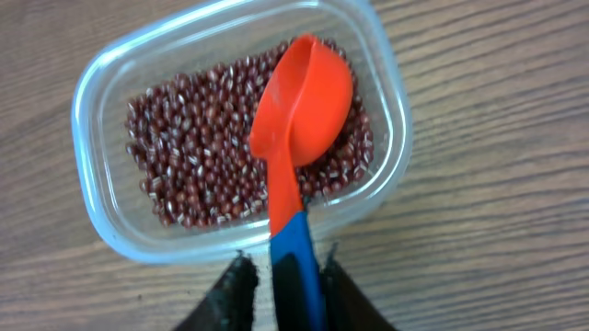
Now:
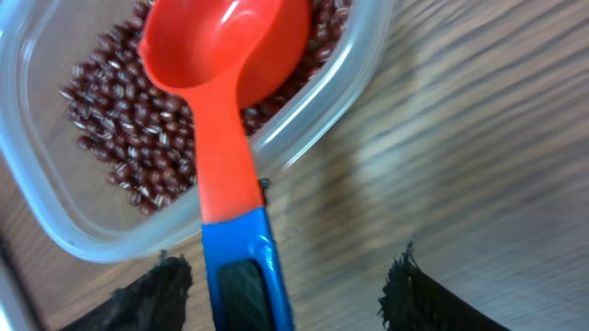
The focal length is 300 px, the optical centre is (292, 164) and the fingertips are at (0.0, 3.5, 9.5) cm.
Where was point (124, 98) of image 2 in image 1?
[179, 128]
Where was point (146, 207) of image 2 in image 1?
[167, 219]
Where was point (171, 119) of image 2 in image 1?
[210, 157]
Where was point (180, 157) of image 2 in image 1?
[207, 189]
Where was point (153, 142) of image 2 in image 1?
[189, 169]
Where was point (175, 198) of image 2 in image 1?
[196, 223]
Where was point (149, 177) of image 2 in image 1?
[176, 196]
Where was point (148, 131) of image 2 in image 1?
[189, 159]
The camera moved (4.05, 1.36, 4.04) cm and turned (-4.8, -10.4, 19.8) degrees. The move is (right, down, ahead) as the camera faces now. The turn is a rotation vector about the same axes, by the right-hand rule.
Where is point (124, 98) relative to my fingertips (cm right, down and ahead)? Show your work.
In image 1: (179, 128)
Lens distortion: small
Without the rotation = (179, 128) rotated by (4.8, 10.4, -19.8) degrees = (227, 135)
Shift in x = 227 − 124 = 103 px
Pixels from centre = 227 − 292 = -65 px
Depth = (focal length × move right − pixels from centre × move ahead) / shift = (300 × 4.05 − (-65) × 4.04) / 103 = (1215 − (-262.6)) / 103 = 1477.6 / 103 = 14.3 cm
Right of the camera = (x − centre x) × depth / focal length = (124 − 292) × 14.3 / 300 = -8.0 cm
Down from the camera = (y − centre y) × depth / focal length = (98 − 164) × 14.3 / 300 = -3.1 cm
From the fingertips = (right, down, depth) − fingertips = (-8.0, -3.1, 14.3) − (0.0, 3.5, 9.5) = (-8.0, -6.6, 4.8) cm
Between the fingers? no
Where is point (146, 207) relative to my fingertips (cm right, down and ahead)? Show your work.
In image 1: (167, 219)
Lens distortion: small
Without the rotation = (167, 219) rotated by (4.8, 10.4, -19.8) degrees = (247, 219)
Shift in x = 247 − 146 = 101 px
Pixels from centre = 247 − 292 = -45 px
Depth = (focal length × move right − pixels from centre × move ahead) / shift = (300 × 4.05 − (-45) × 4.04) / 101 = (1215 − (-181.8)) / 101 = 1396.8 / 101 = 13.8 cm
Right of the camera = (x − centre x) × depth / focal length = (146 − 292) × 13.8 / 300 = -6.7 cm
Down from the camera = (y − centre y) × depth / focal length = (207 − 164) × 13.8 / 300 = 2.0 cm
From the fingertips = (right, down, depth) − fingertips = (-6.7, 2.0, 13.8) − (0.0, 3.5, 9.5) = (-6.7, -1.5, 4.3) cm
Between the fingers? no
